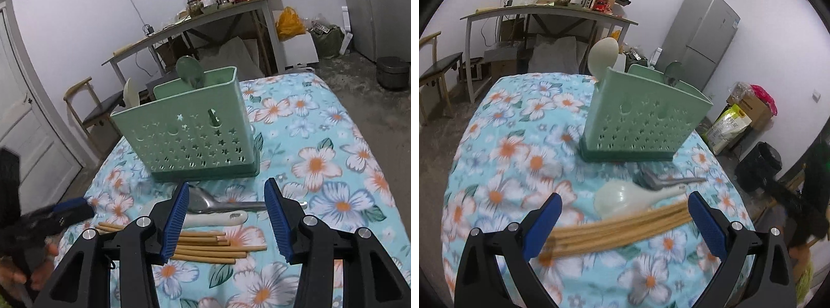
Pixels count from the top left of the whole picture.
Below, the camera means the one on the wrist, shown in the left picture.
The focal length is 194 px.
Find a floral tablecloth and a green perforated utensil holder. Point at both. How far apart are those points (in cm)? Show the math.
Floral tablecloth: pixel (321, 166), depth ≈ 22.7 cm
Green perforated utensil holder: pixel (189, 134), depth ≈ 24.0 cm
Gap in the image plane ≈ 17.5 cm
Depth gap = 24.0 - 22.7 = 1.3 cm
Total distance = sqrt(gap in the image plane^2 + depth gap^2) = sqrt(17.5^2 + 1.3^2) = 17.5 cm
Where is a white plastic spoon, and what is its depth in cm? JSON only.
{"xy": [220, 217], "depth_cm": 22.8}
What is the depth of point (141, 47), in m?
1.032
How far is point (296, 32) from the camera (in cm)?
152.1
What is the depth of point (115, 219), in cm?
26.7
